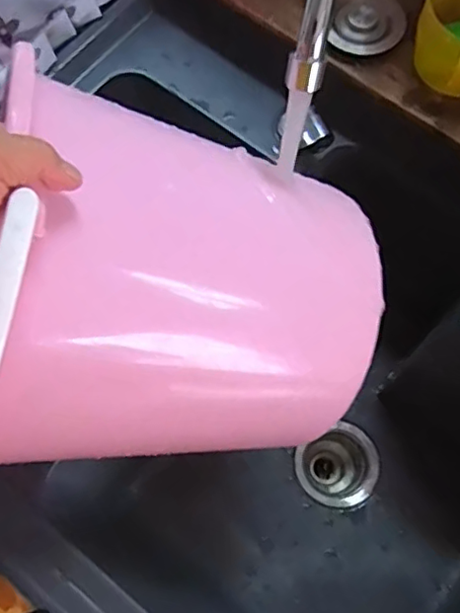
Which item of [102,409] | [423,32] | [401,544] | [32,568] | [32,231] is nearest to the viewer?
[32,231]

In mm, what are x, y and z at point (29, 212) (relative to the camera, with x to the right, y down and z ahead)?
(-98, -45, 292)

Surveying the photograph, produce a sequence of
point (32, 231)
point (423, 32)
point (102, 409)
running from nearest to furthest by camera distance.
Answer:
point (32, 231) < point (102, 409) < point (423, 32)

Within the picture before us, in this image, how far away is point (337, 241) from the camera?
1.473 ft

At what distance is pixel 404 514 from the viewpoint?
745 mm

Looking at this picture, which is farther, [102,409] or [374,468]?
[374,468]

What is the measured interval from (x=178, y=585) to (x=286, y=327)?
41.7 cm

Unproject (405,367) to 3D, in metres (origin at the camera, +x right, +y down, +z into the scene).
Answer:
(0.222, 0.080, 0.771)

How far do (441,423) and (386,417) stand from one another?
6.7 centimetres

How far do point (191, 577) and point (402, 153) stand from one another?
1.760 ft

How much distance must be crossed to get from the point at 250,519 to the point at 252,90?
504 mm

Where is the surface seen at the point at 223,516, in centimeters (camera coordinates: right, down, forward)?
(-0.9, 26.3, 73.4)

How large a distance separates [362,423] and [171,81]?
482 mm

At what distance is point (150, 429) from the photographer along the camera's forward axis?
0.440 metres

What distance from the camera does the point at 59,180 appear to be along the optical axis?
30.6cm

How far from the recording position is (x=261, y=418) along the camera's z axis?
1.511ft

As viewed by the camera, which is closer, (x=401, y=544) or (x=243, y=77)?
(x=243, y=77)

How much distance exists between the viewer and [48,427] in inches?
16.11

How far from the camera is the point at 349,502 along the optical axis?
0.763 m

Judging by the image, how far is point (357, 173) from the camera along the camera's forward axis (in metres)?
0.674

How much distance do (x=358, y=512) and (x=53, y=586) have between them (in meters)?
0.414

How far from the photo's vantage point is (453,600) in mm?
691
